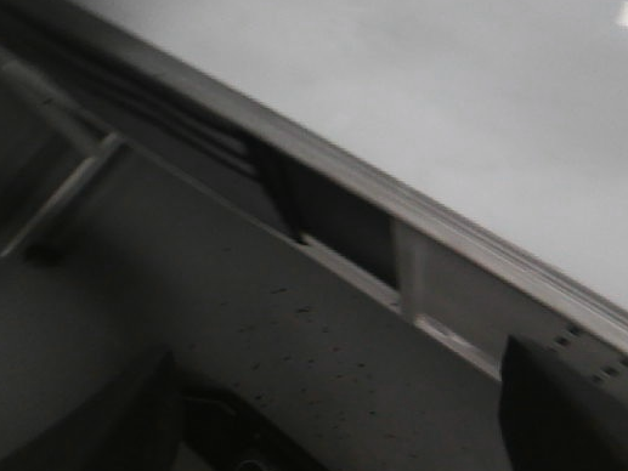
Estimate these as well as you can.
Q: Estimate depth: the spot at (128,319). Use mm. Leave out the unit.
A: 1225
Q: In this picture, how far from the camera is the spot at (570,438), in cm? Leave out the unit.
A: 8.7
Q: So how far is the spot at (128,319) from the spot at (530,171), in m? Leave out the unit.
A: 1.085
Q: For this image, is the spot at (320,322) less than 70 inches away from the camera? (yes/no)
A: yes
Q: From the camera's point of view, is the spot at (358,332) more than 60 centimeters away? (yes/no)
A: yes
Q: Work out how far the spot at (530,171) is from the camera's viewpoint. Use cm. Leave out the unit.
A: 26.9
